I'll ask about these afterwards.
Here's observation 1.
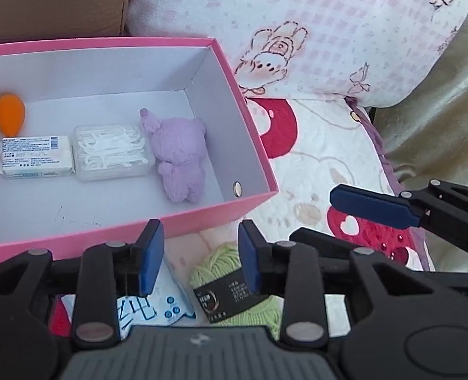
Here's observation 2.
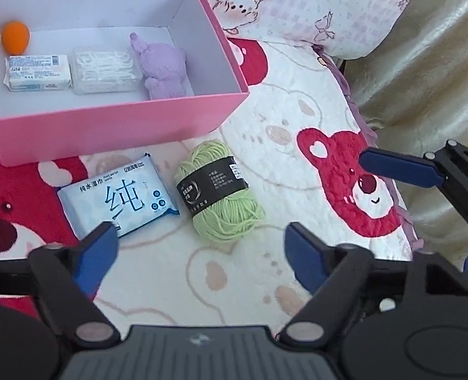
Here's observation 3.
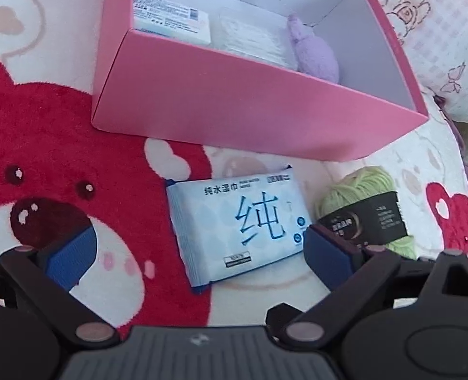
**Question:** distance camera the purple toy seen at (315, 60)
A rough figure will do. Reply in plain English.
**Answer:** About 347 mm from the camera.

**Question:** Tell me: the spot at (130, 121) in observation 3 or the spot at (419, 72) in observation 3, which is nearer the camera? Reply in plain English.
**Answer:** The spot at (130, 121) in observation 3 is nearer the lens.

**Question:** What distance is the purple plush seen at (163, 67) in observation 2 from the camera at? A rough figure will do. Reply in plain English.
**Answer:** Roughly 443 mm.

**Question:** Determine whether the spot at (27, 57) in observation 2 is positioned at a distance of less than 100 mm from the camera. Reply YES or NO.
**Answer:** NO

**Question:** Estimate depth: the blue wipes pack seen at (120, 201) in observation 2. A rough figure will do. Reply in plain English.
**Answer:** Maybe 387 mm.

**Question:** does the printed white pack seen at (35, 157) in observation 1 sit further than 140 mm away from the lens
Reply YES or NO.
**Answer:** YES

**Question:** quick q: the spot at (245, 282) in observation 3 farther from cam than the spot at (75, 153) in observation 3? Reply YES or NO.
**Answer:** YES

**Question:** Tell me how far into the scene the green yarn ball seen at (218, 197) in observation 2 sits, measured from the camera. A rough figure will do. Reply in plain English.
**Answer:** Approximately 396 mm.

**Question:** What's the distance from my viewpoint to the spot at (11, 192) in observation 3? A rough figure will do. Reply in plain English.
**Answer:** 199 mm.

